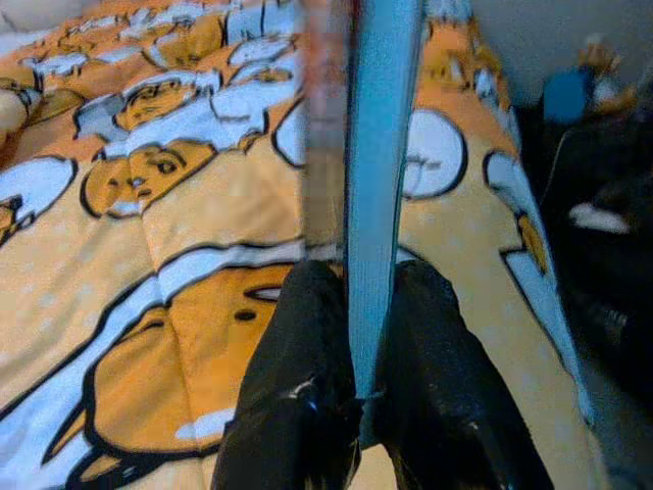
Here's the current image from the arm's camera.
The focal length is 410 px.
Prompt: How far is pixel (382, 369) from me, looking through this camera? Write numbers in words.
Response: Eight centimetres

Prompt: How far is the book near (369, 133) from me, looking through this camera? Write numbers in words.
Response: Seven centimetres

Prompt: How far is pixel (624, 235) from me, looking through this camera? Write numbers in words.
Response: Eighty centimetres

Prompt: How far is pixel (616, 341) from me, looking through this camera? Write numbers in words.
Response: Eighty centimetres

